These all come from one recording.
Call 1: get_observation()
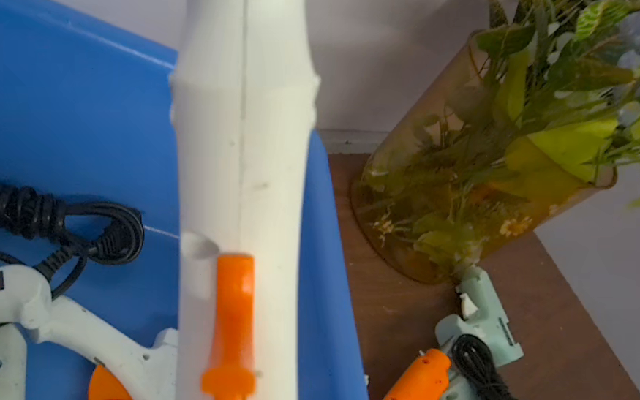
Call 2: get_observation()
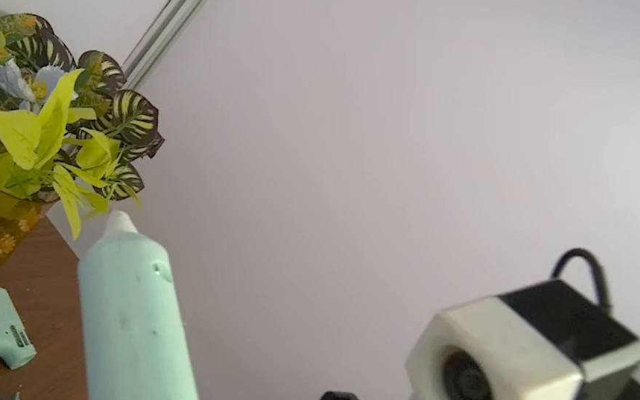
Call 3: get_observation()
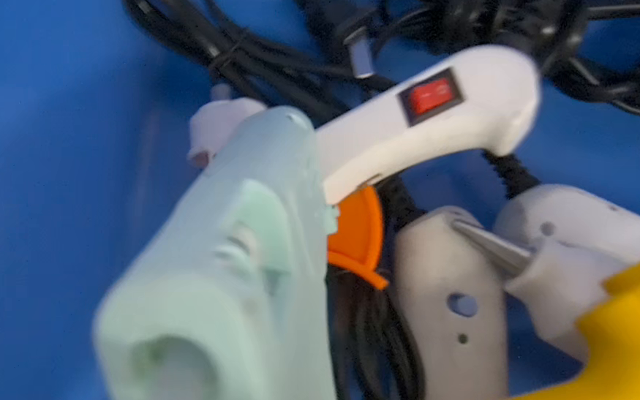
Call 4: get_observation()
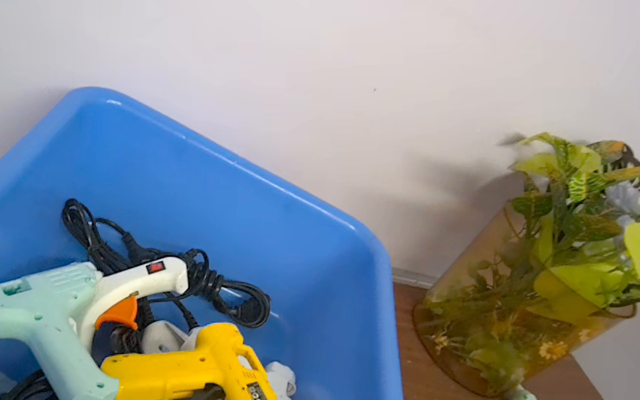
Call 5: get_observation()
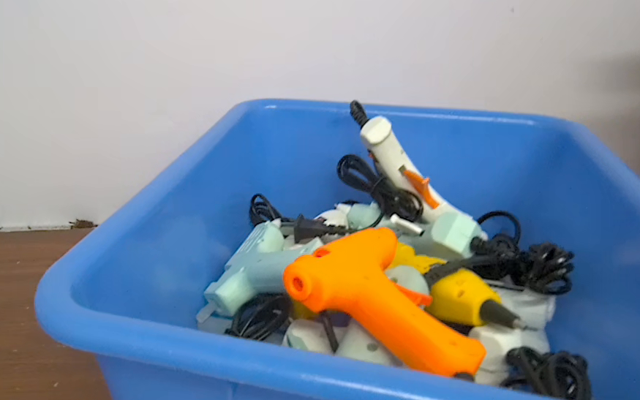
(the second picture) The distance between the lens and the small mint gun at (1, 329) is 45.3 cm.
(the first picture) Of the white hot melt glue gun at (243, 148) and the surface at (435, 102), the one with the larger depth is the surface at (435, 102).
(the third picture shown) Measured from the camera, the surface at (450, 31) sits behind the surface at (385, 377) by 4.4 cm.
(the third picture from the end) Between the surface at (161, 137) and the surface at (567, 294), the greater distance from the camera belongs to the surface at (161, 137).
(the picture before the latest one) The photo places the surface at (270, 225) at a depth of 47.2 cm.
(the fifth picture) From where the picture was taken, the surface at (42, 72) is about 48.6 cm away.
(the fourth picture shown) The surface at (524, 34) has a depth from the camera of 54.4 cm.
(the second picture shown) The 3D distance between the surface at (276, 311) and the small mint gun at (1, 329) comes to 37.2 cm.
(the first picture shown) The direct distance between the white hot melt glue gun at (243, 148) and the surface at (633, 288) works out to 75.1 cm.
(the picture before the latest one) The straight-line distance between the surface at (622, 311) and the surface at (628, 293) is 3.9 cm.
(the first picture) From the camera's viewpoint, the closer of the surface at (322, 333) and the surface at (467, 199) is the surface at (322, 333).
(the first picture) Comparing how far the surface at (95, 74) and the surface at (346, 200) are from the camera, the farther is the surface at (346, 200).
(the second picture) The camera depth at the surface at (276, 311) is 71.0 cm.
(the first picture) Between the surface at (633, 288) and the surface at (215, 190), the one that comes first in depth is the surface at (215, 190).
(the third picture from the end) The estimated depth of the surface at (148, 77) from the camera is 18.1 cm.
